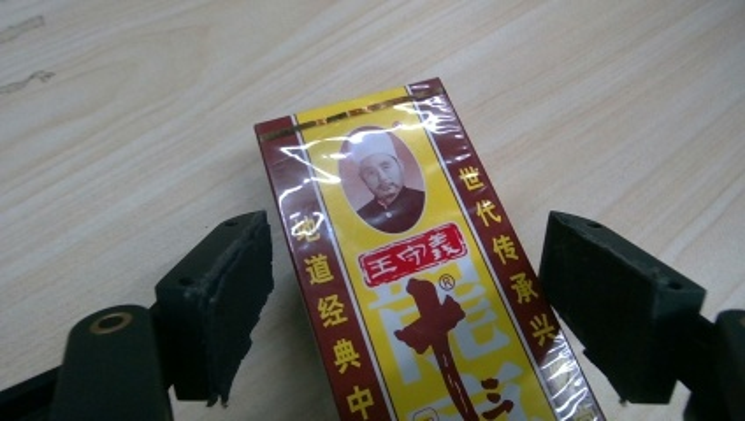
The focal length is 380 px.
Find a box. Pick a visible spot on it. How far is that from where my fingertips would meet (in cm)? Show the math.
Where the fingertips would meet: at (404, 235), depth ≈ 11.4 cm
Box: at (443, 346), depth ≈ 9.2 cm
Forward = object depth − fingertip depth = 9.2 − 11.4 = -2.2 cm
Right of the fingertips ≈ 0.8 cm
Down from the fingertips ≈ 2.5 cm
Distance = √(forward² + right² + down²) = √((-2.2)² + 0.8² + 2.5²) = 3.4 cm
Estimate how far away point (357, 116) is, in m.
0.112
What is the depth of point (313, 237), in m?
0.099
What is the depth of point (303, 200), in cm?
10.3
